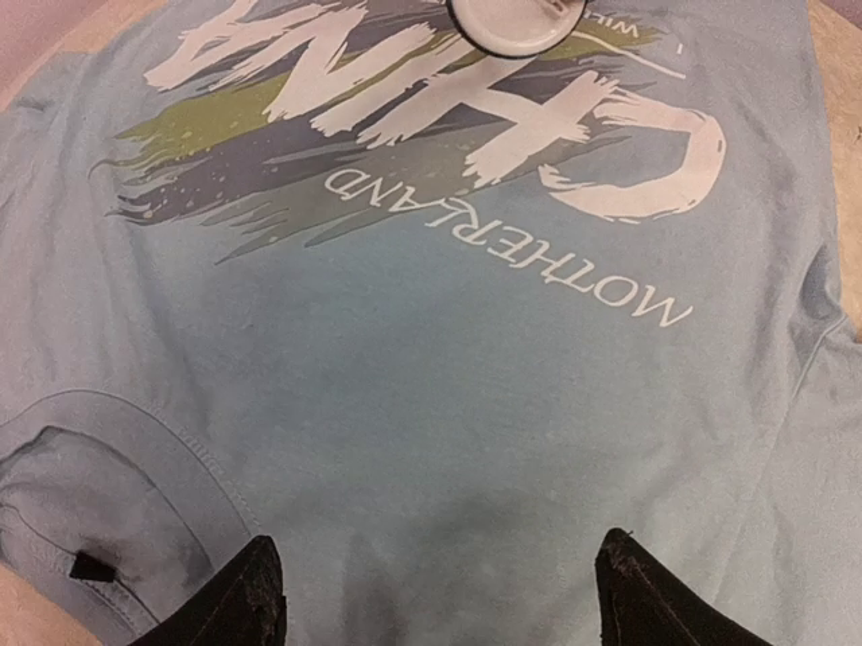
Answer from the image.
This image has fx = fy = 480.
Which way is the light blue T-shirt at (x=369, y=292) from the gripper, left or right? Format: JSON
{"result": "left"}
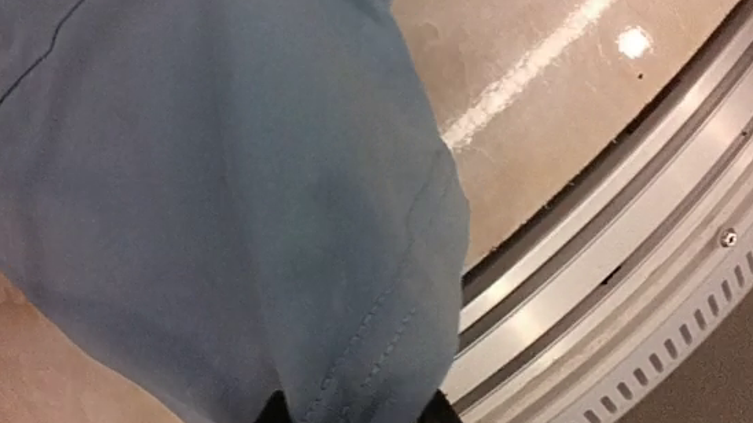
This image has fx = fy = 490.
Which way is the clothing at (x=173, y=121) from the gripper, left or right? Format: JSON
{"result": "left"}
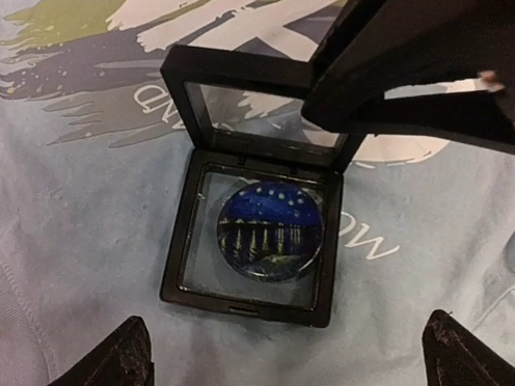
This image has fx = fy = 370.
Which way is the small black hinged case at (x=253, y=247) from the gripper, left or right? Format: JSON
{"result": "left"}
